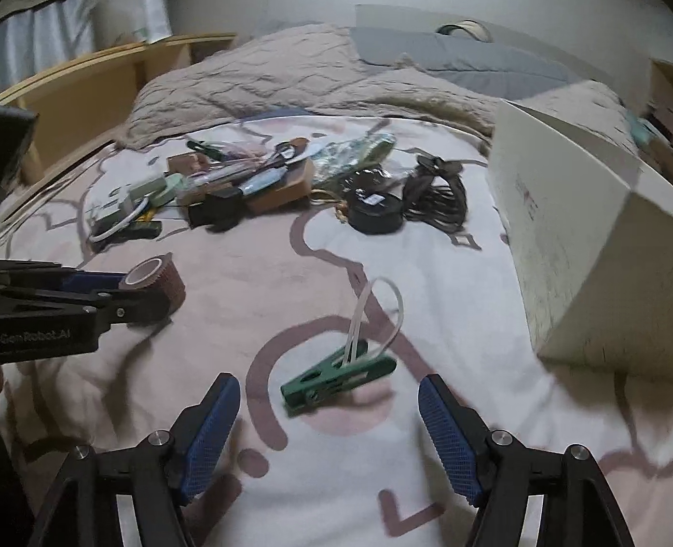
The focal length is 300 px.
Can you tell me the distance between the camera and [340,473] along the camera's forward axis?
0.334ft

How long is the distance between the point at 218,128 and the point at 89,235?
1.252 feet

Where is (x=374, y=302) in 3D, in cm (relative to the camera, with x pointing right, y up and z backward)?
(2.3, -1.7, -17.7)

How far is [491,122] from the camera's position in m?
0.39

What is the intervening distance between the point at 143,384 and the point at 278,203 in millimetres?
191

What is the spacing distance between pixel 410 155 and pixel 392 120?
0.11m

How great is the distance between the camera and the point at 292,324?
0.539 feet

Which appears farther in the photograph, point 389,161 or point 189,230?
point 389,161

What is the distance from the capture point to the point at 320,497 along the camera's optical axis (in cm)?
9.4

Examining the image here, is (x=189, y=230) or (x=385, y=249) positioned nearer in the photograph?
(x=385, y=249)

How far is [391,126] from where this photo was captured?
17.09 inches

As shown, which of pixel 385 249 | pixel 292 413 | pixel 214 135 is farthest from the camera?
pixel 214 135

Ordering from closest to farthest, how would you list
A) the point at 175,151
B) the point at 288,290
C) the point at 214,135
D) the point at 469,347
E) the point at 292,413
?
1. the point at 292,413
2. the point at 469,347
3. the point at 288,290
4. the point at 175,151
5. the point at 214,135

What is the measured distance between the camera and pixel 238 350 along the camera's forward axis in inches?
5.92

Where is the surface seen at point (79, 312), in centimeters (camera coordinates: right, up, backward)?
(-10.1, -1.3, -8.4)

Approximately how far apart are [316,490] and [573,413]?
13.9 centimetres

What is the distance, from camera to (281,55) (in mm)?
629

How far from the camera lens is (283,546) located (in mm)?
76

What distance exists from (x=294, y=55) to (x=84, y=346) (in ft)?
2.69

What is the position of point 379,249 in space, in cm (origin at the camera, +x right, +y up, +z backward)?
(3.2, 1.8, -21.9)

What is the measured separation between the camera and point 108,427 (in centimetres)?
10.7

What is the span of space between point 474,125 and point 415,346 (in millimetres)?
423

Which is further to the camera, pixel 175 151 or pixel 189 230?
pixel 175 151
